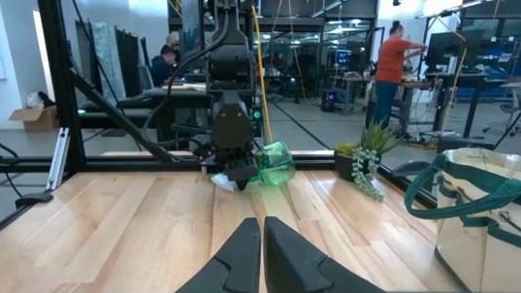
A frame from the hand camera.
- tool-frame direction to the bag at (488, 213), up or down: down
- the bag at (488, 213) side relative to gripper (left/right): right
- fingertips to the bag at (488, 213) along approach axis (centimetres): 16.6
